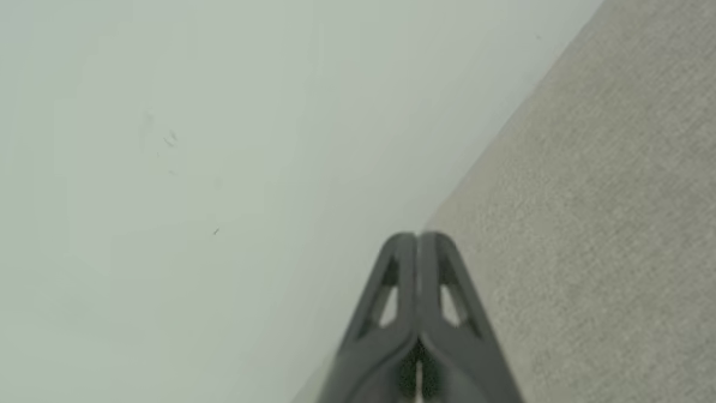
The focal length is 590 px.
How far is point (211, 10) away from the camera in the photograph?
611mm

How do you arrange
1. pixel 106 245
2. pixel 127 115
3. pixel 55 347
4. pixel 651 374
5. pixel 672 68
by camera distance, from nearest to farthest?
pixel 651 374, pixel 672 68, pixel 127 115, pixel 106 245, pixel 55 347

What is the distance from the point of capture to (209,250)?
0.795 meters

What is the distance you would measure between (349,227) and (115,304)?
0.379m

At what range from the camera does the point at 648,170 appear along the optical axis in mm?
245

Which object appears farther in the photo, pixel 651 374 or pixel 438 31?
pixel 438 31

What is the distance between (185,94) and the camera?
2.192 ft

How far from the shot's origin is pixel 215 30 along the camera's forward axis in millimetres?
623

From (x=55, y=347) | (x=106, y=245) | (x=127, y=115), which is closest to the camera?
(x=127, y=115)

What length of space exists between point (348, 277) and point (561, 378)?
22.20 inches

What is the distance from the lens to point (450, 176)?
0.687 metres

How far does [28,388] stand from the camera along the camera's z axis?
1.015 meters

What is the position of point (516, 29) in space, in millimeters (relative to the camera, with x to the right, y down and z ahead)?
(159, -175, 581)

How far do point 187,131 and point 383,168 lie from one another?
228 millimetres

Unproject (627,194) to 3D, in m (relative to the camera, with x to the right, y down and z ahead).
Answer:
(0.120, -0.003, 0.250)

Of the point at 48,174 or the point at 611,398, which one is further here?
the point at 48,174

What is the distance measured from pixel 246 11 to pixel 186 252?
345 mm

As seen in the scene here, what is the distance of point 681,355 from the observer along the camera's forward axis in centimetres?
18.9

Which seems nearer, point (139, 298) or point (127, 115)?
point (127, 115)

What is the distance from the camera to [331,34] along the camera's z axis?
1.997 ft

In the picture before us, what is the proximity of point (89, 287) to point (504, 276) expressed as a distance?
71.4 centimetres

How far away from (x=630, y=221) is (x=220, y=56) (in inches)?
19.76

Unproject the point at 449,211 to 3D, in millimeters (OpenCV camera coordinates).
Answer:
(72, 7, 461)
